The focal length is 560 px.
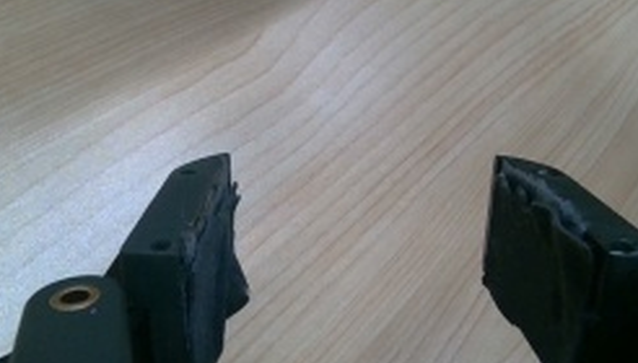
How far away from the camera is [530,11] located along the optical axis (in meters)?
0.260

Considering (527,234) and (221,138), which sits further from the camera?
(221,138)

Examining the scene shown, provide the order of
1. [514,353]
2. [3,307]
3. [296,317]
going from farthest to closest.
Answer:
[514,353] → [296,317] → [3,307]

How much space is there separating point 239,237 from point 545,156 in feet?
0.432

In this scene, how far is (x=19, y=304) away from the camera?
0.139m

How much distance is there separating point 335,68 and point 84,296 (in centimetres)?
15.0

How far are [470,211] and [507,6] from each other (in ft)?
0.354

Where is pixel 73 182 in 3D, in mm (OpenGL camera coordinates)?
(-69, 0, -155)

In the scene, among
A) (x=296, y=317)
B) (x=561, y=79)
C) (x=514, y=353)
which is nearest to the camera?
(x=296, y=317)

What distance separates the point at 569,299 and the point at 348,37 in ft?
0.503

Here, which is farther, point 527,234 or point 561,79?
point 561,79

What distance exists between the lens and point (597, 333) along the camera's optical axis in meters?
0.075

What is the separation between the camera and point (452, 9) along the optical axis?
0.241 metres

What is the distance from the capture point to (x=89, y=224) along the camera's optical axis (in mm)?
152

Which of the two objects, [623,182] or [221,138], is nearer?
[221,138]

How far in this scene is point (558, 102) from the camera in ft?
0.796

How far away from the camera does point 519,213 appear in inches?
3.65

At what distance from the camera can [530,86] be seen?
239 millimetres

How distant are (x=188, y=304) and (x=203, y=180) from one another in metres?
0.025

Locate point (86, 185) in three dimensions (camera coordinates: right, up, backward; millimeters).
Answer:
(-65, -1, -156)

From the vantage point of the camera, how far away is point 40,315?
0.065 m

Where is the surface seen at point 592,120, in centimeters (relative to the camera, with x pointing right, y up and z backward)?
(11.8, 2.6, -24.6)
